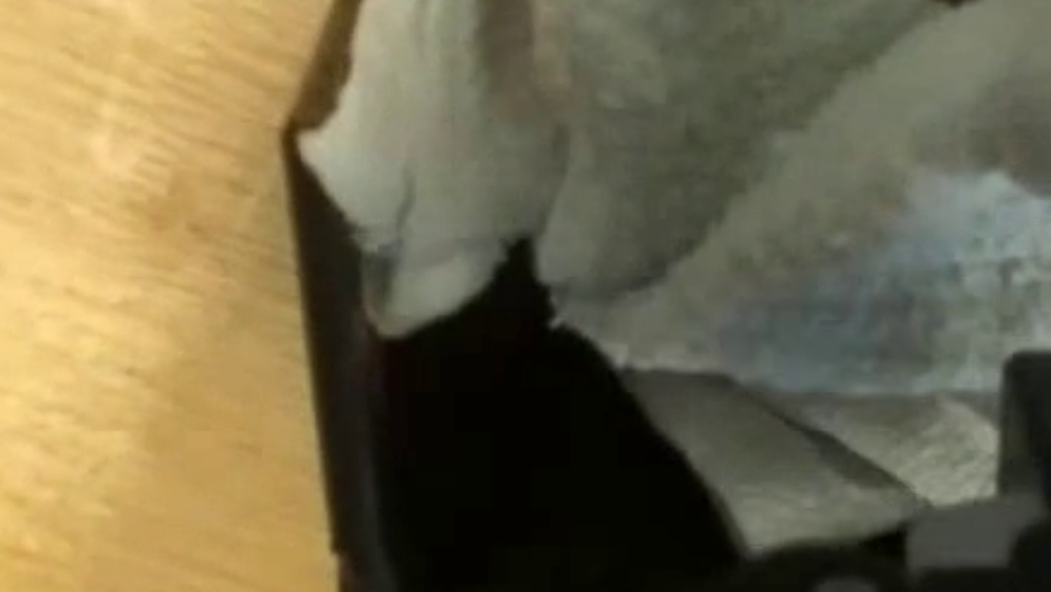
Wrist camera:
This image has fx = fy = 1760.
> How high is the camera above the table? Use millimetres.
315 millimeters
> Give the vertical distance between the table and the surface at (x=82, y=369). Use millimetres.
0 millimeters
